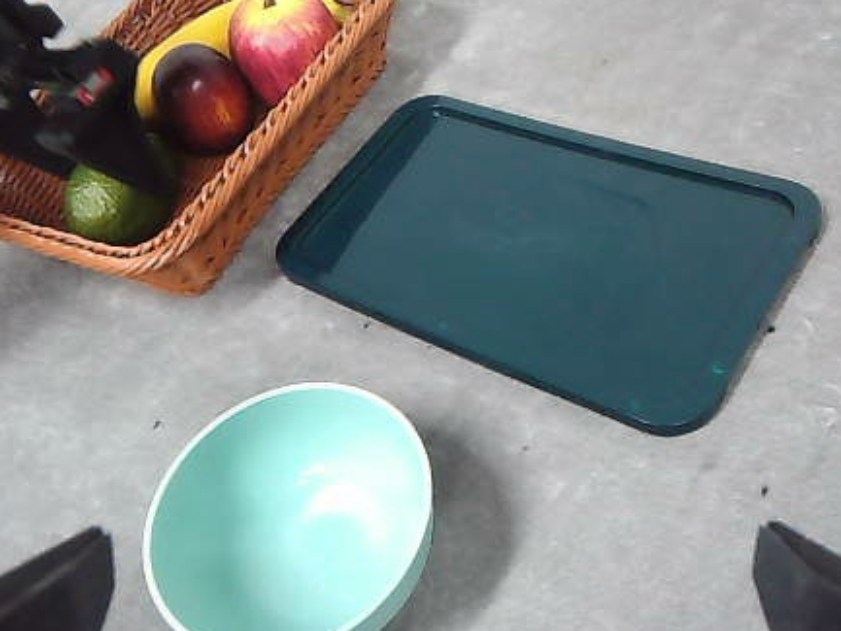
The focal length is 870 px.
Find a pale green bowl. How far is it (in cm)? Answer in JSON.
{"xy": [292, 523], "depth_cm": 40.1}
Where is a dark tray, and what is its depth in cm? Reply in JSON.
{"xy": [573, 251], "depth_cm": 46.5}
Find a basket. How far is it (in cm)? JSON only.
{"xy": [290, 101], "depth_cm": 50.6}
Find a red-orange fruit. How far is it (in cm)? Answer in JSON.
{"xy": [284, 39], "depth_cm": 53.6}
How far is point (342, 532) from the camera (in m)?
0.40
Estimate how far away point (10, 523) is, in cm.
44.8
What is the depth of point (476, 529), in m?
0.39
